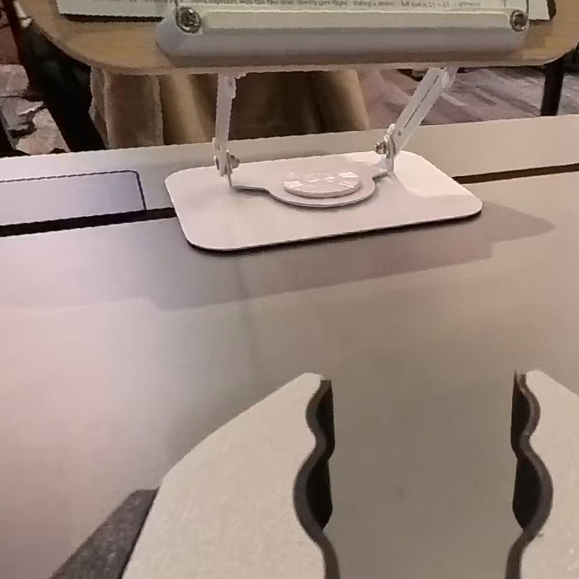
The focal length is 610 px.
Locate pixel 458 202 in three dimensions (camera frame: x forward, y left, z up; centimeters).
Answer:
(48.7, -13.5, 6.7)

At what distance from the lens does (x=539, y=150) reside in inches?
24.24

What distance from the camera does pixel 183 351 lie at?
13.25 inches

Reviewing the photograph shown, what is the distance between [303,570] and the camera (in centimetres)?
7.4

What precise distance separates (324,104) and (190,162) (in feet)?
4.081

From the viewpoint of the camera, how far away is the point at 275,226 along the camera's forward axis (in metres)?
0.465

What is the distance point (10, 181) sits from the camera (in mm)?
578

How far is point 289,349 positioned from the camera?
33.1cm

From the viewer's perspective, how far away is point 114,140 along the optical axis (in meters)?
1.566

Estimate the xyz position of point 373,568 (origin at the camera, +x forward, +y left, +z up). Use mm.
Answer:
(200, -28, -98)

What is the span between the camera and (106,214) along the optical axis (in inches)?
20.09

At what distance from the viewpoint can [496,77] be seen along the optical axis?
4.485 meters

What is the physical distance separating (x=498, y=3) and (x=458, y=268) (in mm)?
161

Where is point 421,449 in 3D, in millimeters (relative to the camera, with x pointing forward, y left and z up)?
(251, -56, -69)
